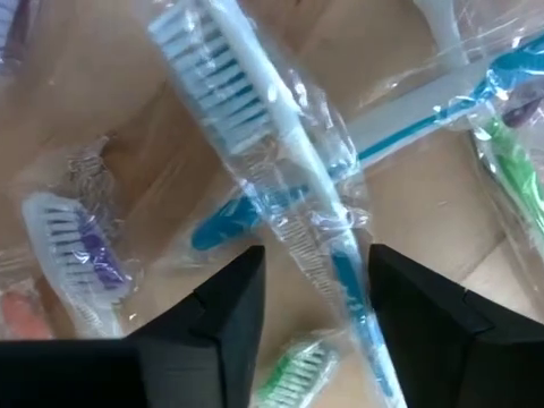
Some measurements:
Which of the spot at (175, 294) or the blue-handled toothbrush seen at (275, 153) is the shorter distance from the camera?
blue-handled toothbrush seen at (275, 153)
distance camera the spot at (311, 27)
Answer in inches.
3.6
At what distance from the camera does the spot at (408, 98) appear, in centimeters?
9.4
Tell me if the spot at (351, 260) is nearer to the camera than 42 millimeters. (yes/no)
No.
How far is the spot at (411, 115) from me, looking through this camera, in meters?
0.092
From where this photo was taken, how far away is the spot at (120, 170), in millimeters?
98
